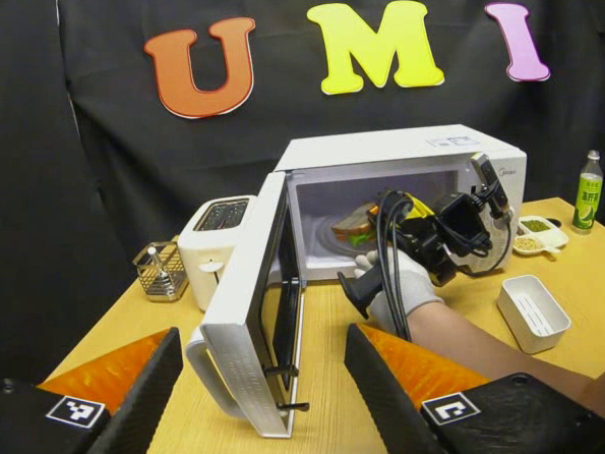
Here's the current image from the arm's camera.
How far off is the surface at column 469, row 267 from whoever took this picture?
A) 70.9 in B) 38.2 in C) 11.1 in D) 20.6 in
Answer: D)
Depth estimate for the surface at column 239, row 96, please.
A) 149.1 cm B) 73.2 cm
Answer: B)
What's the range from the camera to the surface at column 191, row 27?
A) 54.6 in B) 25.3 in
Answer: B)
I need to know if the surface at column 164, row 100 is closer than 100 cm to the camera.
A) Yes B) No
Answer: A)
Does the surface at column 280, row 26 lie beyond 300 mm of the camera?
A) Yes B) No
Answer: A)
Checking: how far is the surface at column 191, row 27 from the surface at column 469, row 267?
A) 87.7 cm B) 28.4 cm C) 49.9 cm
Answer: A)
